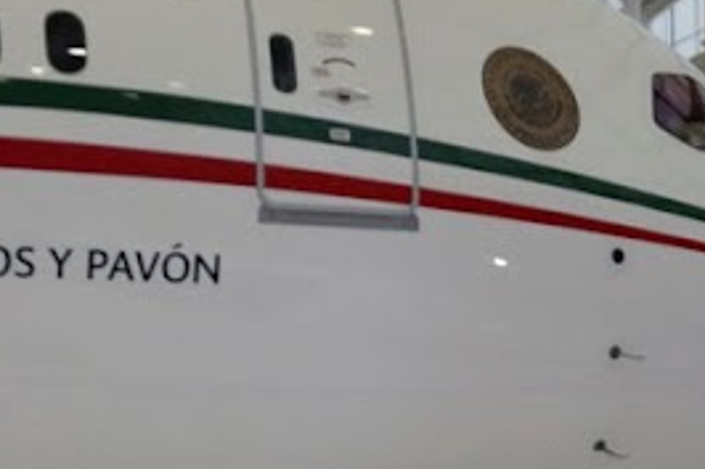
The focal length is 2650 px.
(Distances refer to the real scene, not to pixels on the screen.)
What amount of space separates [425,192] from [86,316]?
1.64 m

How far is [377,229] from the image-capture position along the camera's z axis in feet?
36.9

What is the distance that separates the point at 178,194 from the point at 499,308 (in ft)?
5.14

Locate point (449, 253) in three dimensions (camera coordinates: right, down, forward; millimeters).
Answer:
(415, 80, 11397)

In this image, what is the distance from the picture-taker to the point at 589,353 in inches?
462

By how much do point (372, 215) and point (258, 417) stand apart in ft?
3.23

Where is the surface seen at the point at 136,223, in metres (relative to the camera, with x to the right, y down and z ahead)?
(-0.87, -0.04, 10.74)

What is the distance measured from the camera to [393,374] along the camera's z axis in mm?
11384

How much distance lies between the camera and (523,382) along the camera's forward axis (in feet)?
38.2

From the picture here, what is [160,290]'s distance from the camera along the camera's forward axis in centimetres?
1080

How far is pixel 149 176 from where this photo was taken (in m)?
10.8

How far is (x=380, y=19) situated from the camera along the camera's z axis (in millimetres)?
11726

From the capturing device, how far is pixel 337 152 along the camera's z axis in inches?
444

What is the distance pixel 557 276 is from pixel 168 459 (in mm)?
1884

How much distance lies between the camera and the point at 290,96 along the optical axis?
444 inches

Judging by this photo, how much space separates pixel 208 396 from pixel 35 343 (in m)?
0.86

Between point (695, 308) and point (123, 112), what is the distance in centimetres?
283

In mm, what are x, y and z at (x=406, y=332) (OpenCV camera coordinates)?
(233, 420, 11360)
